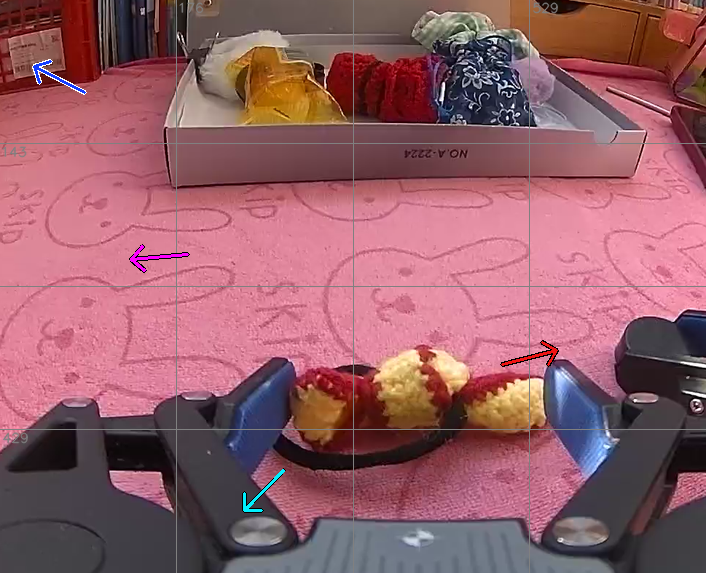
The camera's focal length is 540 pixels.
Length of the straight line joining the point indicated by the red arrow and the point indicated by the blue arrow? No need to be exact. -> Going straight from the point indicated by the red arrow to the point indicated by the blue arrow covers 52 cm.
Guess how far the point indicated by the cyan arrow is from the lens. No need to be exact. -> From where the picture was taken, the point indicated by the cyan arrow is about 7 cm away.
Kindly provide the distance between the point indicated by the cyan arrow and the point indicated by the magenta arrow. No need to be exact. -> As the crow flies, the point indicated by the cyan arrow to the point indicated by the magenta arrow is 20 cm.
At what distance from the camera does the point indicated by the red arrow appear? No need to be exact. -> The point indicated by the red arrow sits 20 cm from the camera.
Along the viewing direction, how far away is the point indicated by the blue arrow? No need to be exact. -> The estimated depth of the point indicated by the blue arrow from the camera is 44 cm.
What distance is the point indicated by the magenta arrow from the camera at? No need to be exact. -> Seen from the camera, the point indicated by the magenta arrow lies at a depth of 24 cm.
